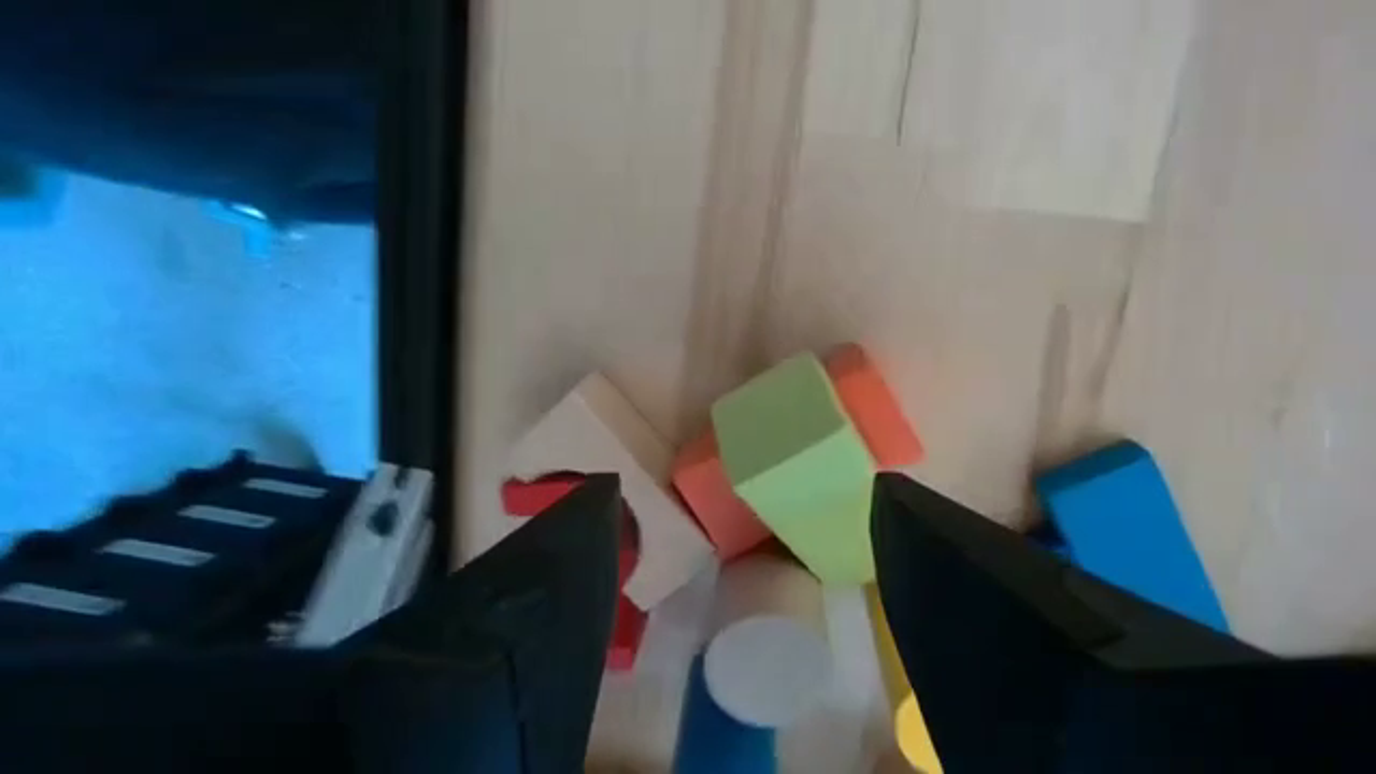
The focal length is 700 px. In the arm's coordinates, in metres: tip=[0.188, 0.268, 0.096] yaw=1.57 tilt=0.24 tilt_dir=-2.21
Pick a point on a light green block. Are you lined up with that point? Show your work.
Light green block: at (785, 461)
Where the gripper would land: (784, 398)
Gap right in the picture ≈ 0.002 m
Gap up in the picture ≈ -0.013 m
Picture right, in the arm's axes = (cos(yaw), sin(yaw)) = (cos(1.57), sin(1.57)) = (0.001, 1.000)
Picture up, in the arm's axes = (-sin(yaw), cos(yaw)) = (-1.000, 0.001)
Move = gap right × picture right + gap up × picture up = 0.002 × (0.001, 1.000) + (-0.013) × (-1.000, 0.001) = (0.013, 0.002) m
Target = tip + move = (0.188, 0.268) + (0.013, 0.002) = (0.201, 0.270) m
Length of the move = √(0.013² + 0.002²) = 0.013 m
Lined up (within 0.02 m)? 0.013 < 0.02, so yes
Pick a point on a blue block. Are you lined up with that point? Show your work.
Blue block: at (1129, 527)
Where the gripper would land: (784, 398)
Gap right in the picture ≈ 0.096 m
Gap up in the picture ≈ -0.039 m
Picture right, in the arm's axes = (cos(yaw), sin(yaw)) = (cos(1.57), sin(1.57)) = (0.001, 1.000)
Picture up, in the arm's axes = (-sin(yaw), cos(yaw)) = (-1.000, 0.001)
Move = gap right × picture right + gap up × picture up = 0.096 × (0.001, 1.000) + (-0.039) × (-1.000, 0.001) = (0.039, 0.096) m
Target = tip + move = (0.188, 0.268) + (0.039, 0.096) = (0.227, 0.364) m
Length of the move = √(0.039² + 0.096²) = 0.104 m
Lined up (within 0.02 m)? 0.104 ≥ 0.02, so no
